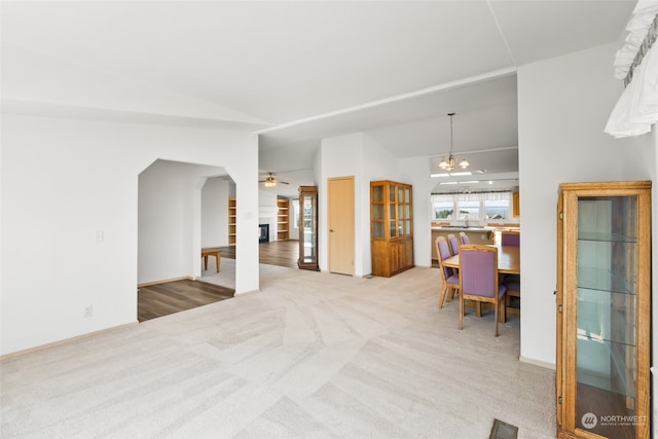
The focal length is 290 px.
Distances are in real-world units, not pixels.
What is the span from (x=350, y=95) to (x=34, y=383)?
3.90m

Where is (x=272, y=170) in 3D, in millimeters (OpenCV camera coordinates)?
(-1624, -1430, 8516)

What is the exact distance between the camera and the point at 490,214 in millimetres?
10062

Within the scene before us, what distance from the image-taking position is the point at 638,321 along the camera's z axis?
58.5 inches

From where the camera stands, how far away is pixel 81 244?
3.11m

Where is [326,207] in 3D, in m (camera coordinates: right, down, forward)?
(-0.05, -0.26, 6.17)

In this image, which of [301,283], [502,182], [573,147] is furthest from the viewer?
[502,182]

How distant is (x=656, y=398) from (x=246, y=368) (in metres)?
2.49

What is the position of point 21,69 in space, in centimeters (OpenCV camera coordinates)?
(-252, -123, 240)

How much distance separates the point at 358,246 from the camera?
5.68 metres

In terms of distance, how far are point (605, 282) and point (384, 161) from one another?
4.93 m

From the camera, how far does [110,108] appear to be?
115 inches

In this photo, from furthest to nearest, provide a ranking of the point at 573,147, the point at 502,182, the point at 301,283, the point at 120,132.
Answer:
the point at 502,182
the point at 301,283
the point at 120,132
the point at 573,147

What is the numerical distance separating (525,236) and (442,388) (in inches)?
57.9

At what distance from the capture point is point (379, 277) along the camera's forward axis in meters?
5.71

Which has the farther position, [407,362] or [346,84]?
[346,84]

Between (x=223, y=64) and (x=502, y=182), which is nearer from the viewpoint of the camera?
(x=223, y=64)

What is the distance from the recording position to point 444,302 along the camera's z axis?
4.18m

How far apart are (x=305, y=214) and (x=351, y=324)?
13.2ft

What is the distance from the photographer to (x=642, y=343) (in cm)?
146

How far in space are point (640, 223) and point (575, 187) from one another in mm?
327

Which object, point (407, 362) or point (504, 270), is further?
point (504, 270)

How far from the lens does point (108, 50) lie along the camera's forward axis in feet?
7.84
